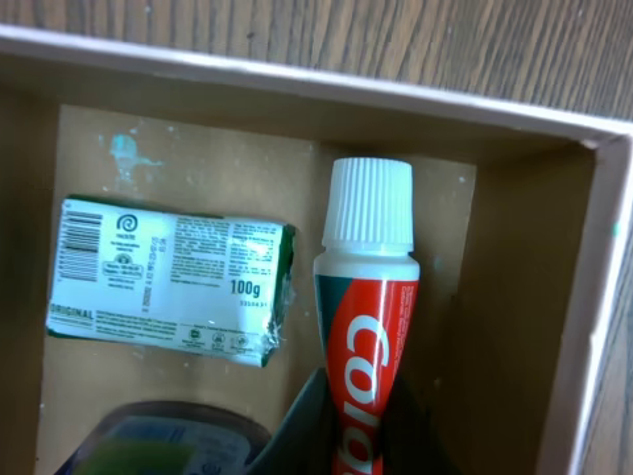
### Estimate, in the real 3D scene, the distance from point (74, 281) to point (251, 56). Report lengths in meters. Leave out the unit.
0.113

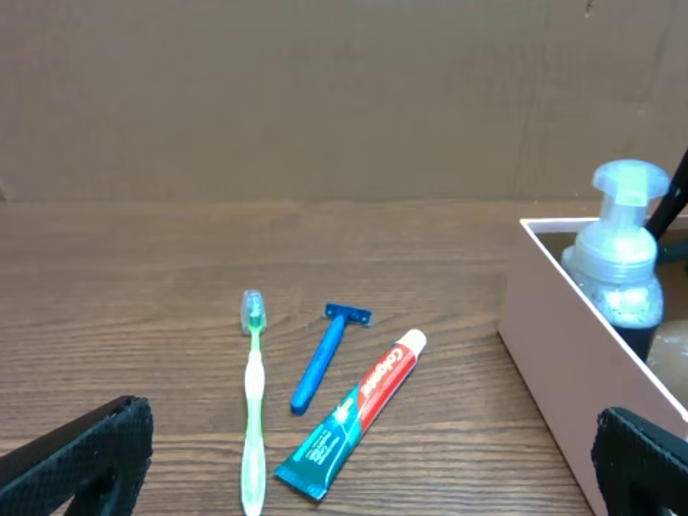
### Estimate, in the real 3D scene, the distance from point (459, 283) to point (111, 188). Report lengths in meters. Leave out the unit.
0.449

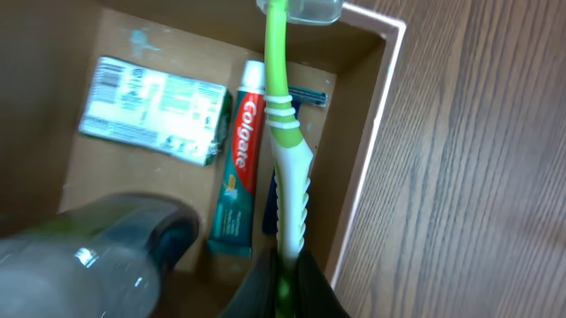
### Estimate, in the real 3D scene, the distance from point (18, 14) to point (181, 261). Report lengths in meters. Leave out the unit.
0.181

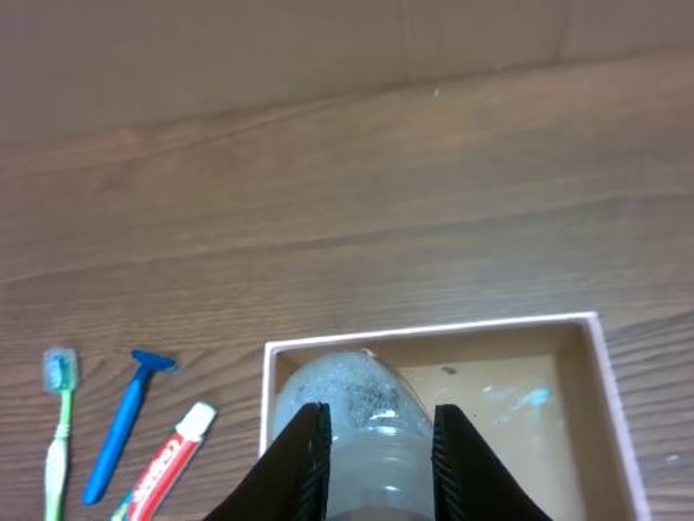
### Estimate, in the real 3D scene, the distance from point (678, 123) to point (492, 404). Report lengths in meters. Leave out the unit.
0.297

